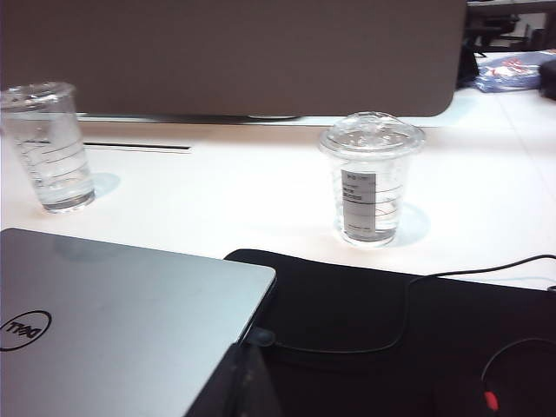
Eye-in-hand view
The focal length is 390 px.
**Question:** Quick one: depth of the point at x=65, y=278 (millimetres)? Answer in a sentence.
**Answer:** In camera coordinates, the point at x=65, y=278 has a depth of 344mm.

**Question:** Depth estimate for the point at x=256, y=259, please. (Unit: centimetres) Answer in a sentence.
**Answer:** The camera sees the point at x=256, y=259 at a depth of 37.6cm.

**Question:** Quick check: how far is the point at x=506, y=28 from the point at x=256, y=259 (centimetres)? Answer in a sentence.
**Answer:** Measured in 3D, the distance from the point at x=506, y=28 to the point at x=256, y=259 is 348.5cm.

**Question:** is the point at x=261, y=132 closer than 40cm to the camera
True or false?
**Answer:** false

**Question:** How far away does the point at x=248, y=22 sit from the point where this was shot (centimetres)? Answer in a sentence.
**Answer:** The point at x=248, y=22 sits 64.5cm from the camera.

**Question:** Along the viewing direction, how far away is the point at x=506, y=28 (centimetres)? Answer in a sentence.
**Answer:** The point at x=506, y=28 sits 304.0cm from the camera.

